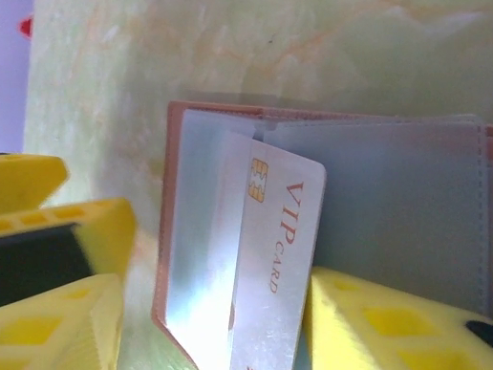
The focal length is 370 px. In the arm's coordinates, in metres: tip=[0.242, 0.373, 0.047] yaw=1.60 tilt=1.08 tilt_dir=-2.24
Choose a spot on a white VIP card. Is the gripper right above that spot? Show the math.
White VIP card: at (278, 266)
Where the gripper would land: (255, 280)
Gap right in the picture ≈ 0.010 m
Gap up in the picture ≈ 0.005 m
Picture right, in the arm's axes = (cos(yaw), sin(yaw)) = (cos(1.60), sin(1.60)) = (-0.029, 1.000)
Picture up, in the arm's axes = (-sin(yaw), cos(yaw)) = (-1.000, -0.029)
Move = gap right * picture right + gap up * picture up = 0.010 * (-0.029, 1.000) + 0.005 * (-1.000, -0.029) = (-0.005, 0.010) m
Goal = tip + move = (0.242, 0.373) + (-0.005, 0.010) = (0.237, 0.383) m
Distance to move = sqrt((-0.005)^2 + 0.010^2) = 0.011 m
Lined up (within 0.02 m)? 0.011 < 0.02, so yes
